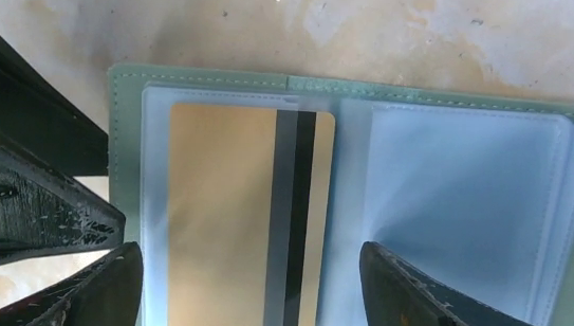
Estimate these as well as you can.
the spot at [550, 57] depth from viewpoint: 0.134 m
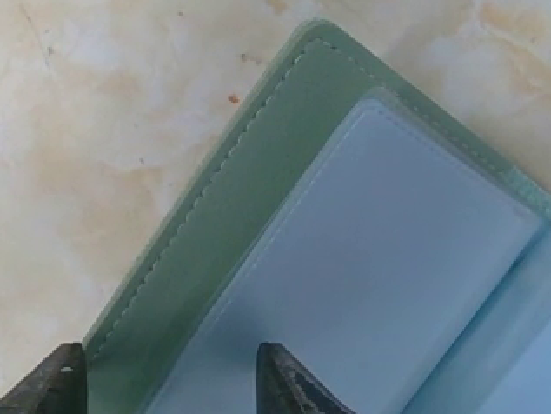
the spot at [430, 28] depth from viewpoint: 0.186 m
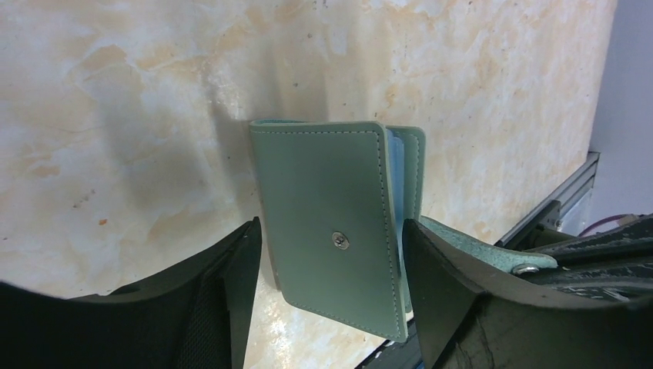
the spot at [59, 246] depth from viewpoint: 0.123 m
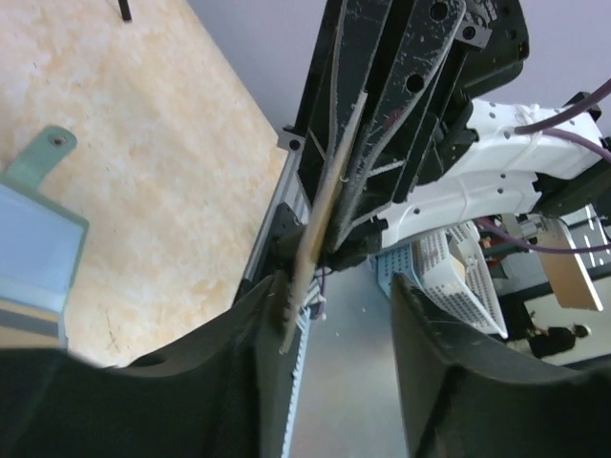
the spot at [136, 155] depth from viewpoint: 0.411 m
